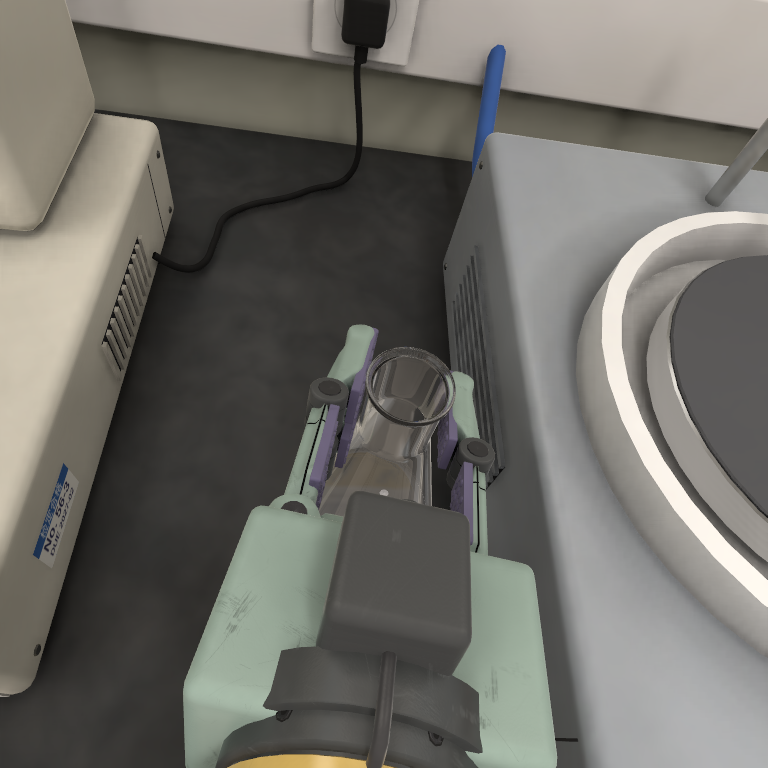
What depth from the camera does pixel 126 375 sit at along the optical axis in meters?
0.41

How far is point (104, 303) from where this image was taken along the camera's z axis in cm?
34.5

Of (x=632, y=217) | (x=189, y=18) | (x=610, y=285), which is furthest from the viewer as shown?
(x=189, y=18)

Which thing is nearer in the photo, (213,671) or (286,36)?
(213,671)

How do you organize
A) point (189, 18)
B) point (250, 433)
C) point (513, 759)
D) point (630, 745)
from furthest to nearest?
point (189, 18) → point (250, 433) → point (630, 745) → point (513, 759)

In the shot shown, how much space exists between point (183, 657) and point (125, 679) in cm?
3.2

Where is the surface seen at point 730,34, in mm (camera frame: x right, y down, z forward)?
(297, -300, 475)

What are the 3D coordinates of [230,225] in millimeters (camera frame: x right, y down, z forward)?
(-142, -146, 512)

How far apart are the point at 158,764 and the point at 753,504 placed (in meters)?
0.32

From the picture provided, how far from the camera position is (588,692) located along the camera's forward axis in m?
0.21

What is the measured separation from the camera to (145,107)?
1.879ft

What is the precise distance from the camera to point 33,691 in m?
0.30

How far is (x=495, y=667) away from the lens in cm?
13.3

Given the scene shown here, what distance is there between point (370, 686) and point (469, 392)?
152mm

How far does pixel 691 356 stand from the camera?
26.9 cm

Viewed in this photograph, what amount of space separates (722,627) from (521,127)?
1.710 feet

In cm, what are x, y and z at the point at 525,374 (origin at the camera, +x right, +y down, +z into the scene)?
(7.4, -0.5, 28.9)

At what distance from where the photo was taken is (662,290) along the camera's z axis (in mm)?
330

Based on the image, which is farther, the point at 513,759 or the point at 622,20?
the point at 622,20

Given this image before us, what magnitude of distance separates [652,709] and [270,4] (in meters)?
0.54

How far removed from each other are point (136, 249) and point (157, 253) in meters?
0.04

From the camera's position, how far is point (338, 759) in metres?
0.11
